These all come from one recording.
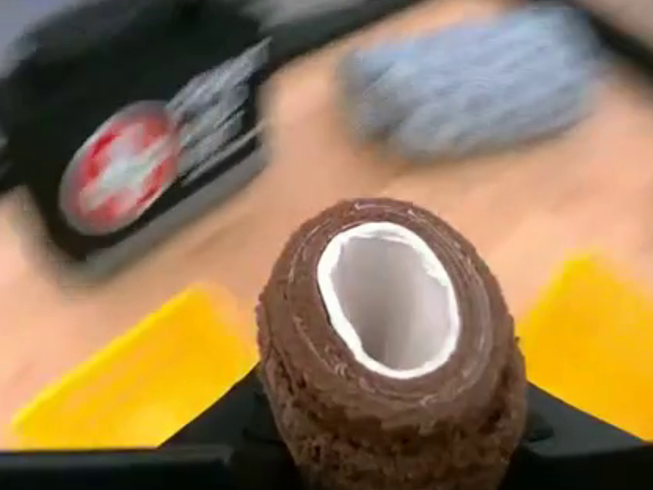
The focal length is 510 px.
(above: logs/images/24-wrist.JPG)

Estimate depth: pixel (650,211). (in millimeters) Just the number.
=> 450
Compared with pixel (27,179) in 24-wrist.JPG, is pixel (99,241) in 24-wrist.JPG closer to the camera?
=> no
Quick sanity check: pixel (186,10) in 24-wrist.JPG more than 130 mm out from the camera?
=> yes
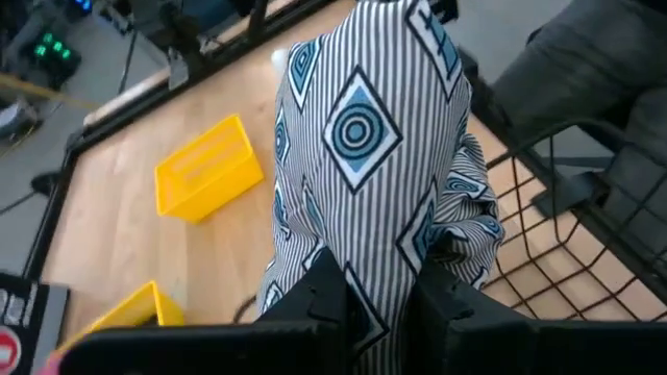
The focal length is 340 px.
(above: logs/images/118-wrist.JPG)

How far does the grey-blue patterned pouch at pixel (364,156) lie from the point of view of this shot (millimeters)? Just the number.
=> 76
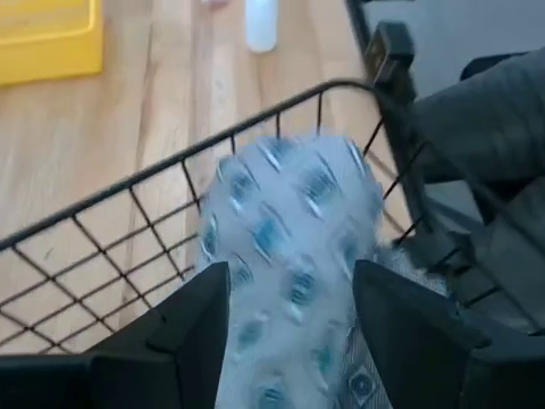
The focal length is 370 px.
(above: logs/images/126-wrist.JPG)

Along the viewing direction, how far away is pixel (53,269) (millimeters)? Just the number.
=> 273
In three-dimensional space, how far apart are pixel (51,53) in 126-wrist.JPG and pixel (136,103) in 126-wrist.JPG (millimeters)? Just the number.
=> 90
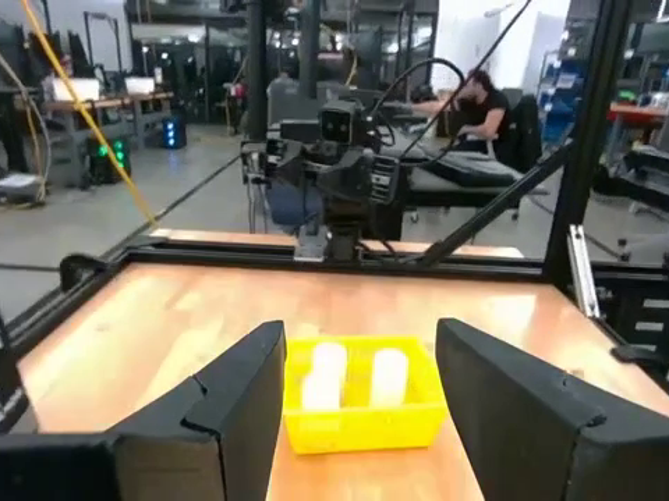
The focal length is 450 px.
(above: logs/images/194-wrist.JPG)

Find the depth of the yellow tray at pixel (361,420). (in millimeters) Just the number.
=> 369
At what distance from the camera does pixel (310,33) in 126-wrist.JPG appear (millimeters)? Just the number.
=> 429
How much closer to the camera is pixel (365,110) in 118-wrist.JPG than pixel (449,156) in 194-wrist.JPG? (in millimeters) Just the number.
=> 1284
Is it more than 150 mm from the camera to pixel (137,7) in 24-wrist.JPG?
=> yes
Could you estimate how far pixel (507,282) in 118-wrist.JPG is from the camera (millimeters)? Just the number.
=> 298
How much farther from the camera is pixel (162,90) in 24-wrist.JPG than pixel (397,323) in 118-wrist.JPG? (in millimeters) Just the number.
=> 189
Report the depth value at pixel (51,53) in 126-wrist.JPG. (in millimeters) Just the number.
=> 342
